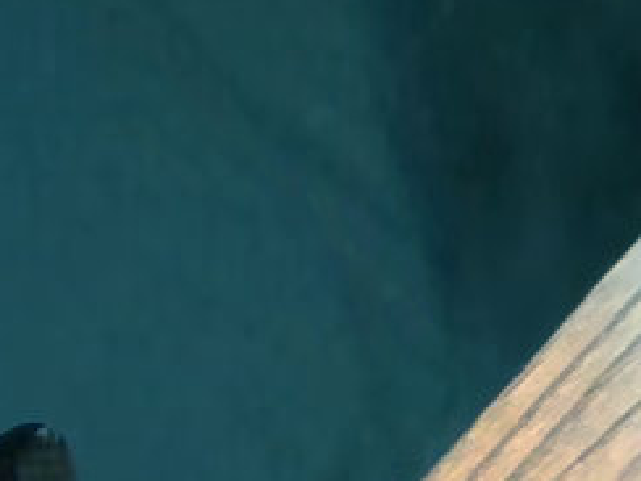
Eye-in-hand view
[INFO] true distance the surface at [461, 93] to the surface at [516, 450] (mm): 101
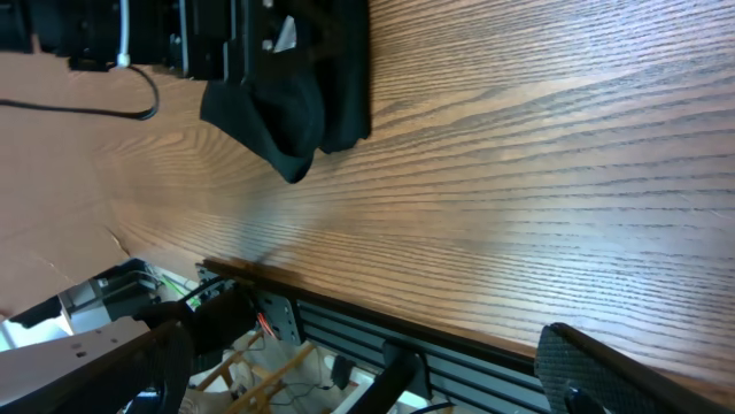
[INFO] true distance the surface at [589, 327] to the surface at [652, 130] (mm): 135
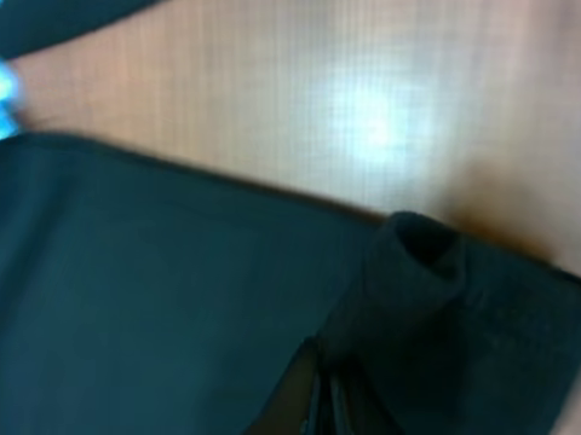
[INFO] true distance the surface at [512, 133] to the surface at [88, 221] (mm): 204
